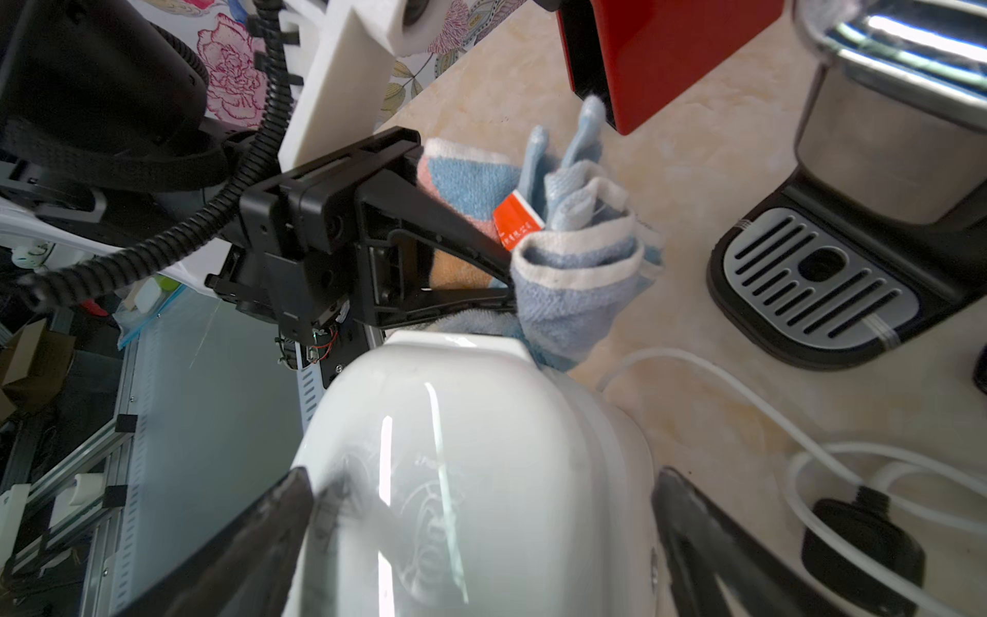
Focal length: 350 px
Does hugging the right side of the frame give more or less clearance from the plug at pixel 858,519 than hugging the left side?
Answer: less
If the gripper's shell got scuffed by the plug at pixel 858,519, which side, right or left in the camera's view, would the scuff least likely be on?
Answer: left
Were the black coffee machine at pixel 855,258 exchanged with an item placed at the very middle of the picture, in which direction, right or left, would the black coffee machine at pixel 855,258 be carried?
Answer: left
